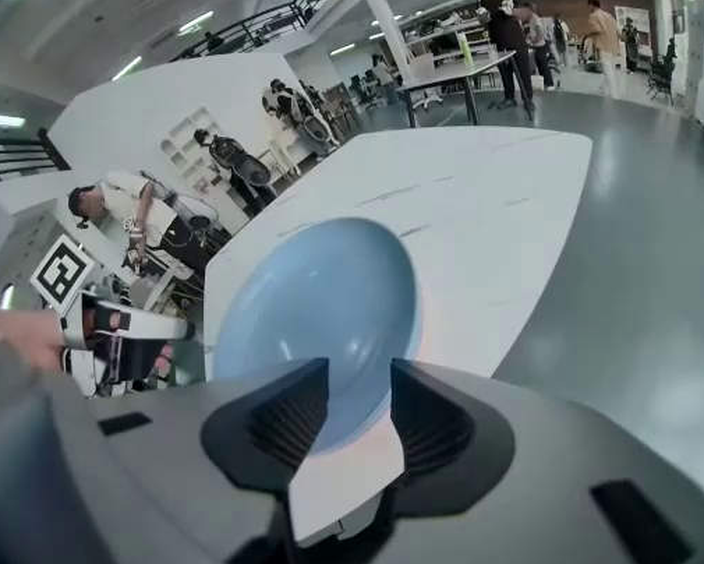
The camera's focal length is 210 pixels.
Depth estimate for the point at [275, 109], please. I need it in m. Format: JSON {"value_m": 2.91}
Camera distance of the point at [241, 300]? I need it in m. Format: JSON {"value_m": 0.27}
Depth to the point at [213, 120], please. I need it in m. Format: JSON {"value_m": 2.50}
